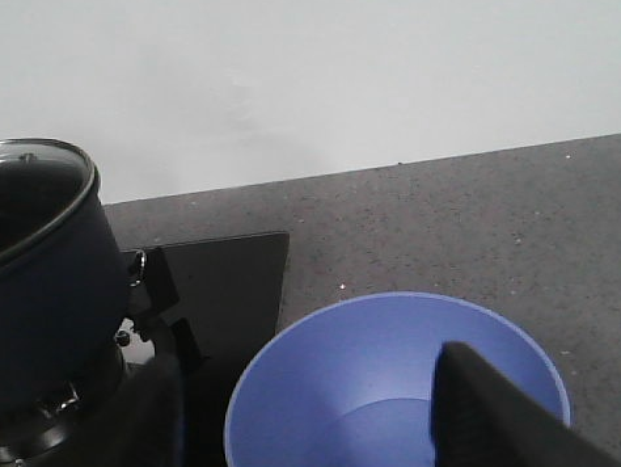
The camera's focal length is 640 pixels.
<question>Quick one: depth of the spot at x=347, y=158? A rough figure will do. Say it as you would aloud.</question>
<answer>Sixty-three centimetres</answer>
<question>Say the depth of the spot at x=121, y=109. A rough figure will do. Say it as you would aloud.</question>
<answer>Sixty-one centimetres</answer>
<question>How far is the spot at x=197, y=455 from where the picture was taken? A rough figure will do. Say it as you would aloud.</question>
<answer>Thirty-seven centimetres</answer>
<question>Tell me how far into the scene the spot at x=476, y=92 sits, measured from the camera. A rough figure will do. Say it as you would aloud.</question>
<answer>Sixty centimetres</answer>
<question>Depth ordering question: the spot at x=28, y=114 in front of the spot at x=295, y=444 relative to the camera? Yes or no?</question>
<answer>No</answer>
